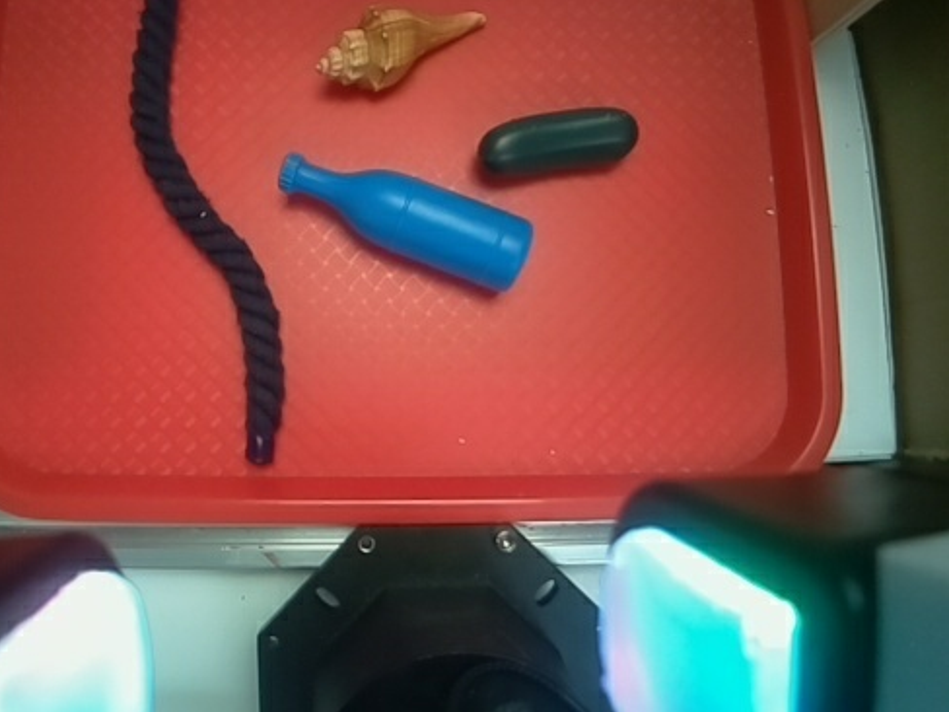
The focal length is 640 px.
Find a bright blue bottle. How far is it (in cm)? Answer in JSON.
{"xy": [413, 224], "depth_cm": 27.0}
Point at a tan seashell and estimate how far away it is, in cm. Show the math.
Position in the image: (393, 45)
Edge pixels: (378, 8), (415, 63)
Span in the image = √((415 - 378)² + (63 - 8)²) = 66 px
True span ≈ 2.8 cm
Depth = focal length × true span / span in the image = 640 × 2.8 / 66 = 27.2 cm
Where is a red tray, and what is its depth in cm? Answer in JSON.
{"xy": [782, 360], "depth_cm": 29.5}
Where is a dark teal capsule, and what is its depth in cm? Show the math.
Position in the image: (559, 142)
Edge pixels: (480, 153), (636, 131)
Span in the image = √((636 - 480)² + (153 - 131)²) = 158 px
True span ≈ 7.2 cm
Depth = focal length × true span / span in the image = 640 × 7.2 / 158 = 29.2 cm
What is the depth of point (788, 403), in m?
0.293
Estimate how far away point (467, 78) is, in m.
0.300
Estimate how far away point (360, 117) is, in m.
0.297
